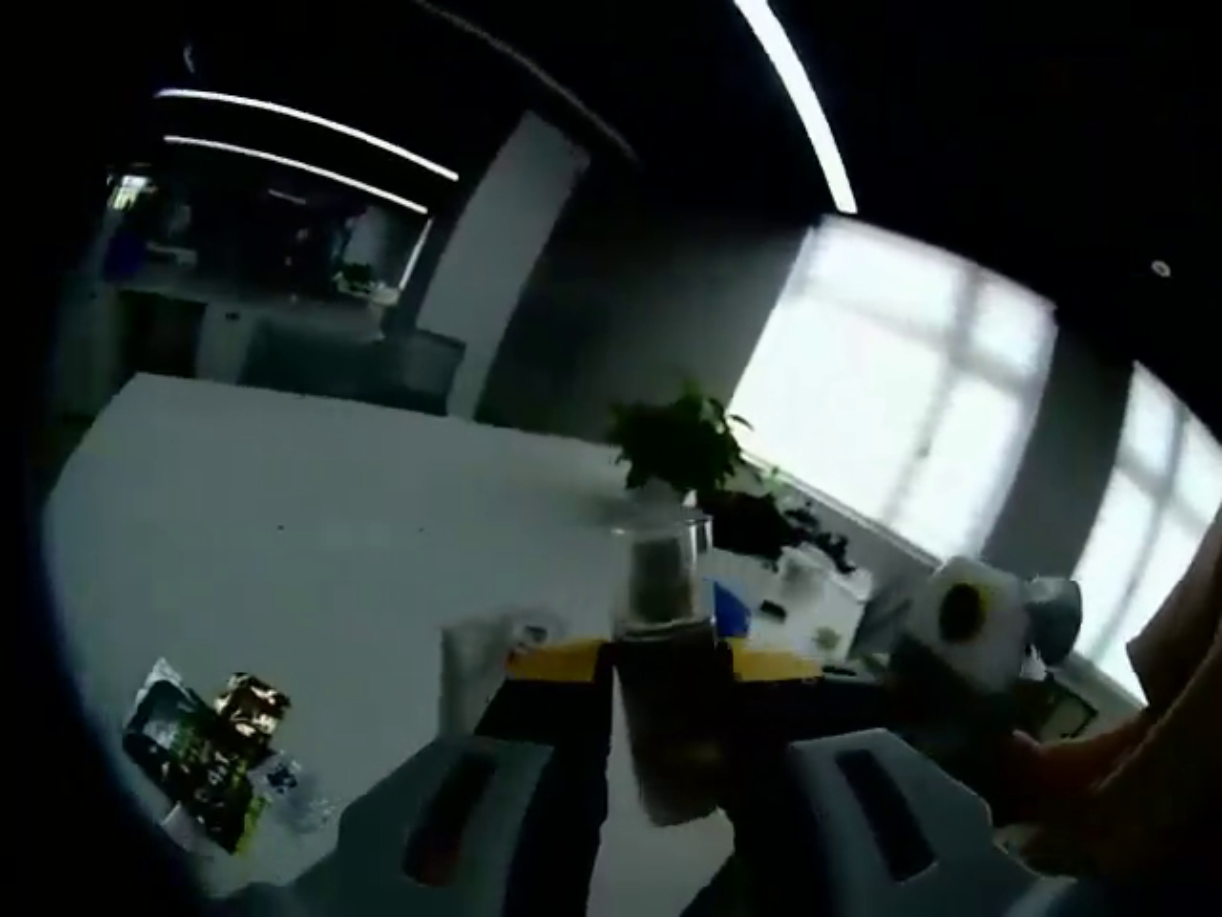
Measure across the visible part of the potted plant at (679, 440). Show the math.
Actual size ≈ 23.3 cm
Opposite edges: (669, 404), (695, 492)
Size in the image = √((695 − 669)² + (492 − 404)²) = 92 px
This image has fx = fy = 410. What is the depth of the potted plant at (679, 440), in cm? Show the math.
Distance from the camera = focal length × actual size / size in the image = 410 × 23.3 / 92 = 103.8 cm
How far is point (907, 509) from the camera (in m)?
1.87
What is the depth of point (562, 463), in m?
1.20
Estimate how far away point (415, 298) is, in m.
2.17
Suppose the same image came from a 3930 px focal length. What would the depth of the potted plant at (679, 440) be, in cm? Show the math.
Distance from the camera = focal length × actual size / size in the image = 3930 × 23.3 / 92 = 995.3 cm
